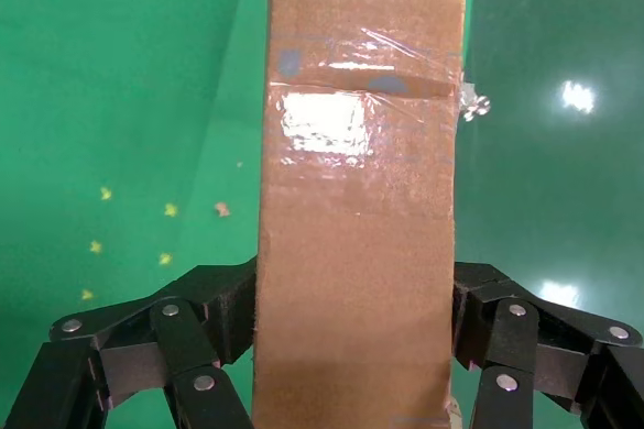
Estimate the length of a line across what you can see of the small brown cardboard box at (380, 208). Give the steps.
Actual size ≈ 4.9 cm
Edge pixels: (261, 204), (451, 211)
Size in pixels = √((451 − 261)² + (211 − 204)²) = 190 px
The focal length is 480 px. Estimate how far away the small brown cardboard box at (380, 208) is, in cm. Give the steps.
Distance = focal length × actual size ÷ size in pixels = 480 × 4.9 ÷ 190 = 12.4 cm
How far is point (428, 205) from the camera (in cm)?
12.4
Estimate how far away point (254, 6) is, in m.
0.490
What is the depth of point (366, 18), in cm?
12.1
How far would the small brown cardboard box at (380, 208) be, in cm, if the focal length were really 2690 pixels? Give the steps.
Distance = focal length × actual size ÷ size in pixels = 2690 × 4.9 ÷ 190 = 69.4 cm
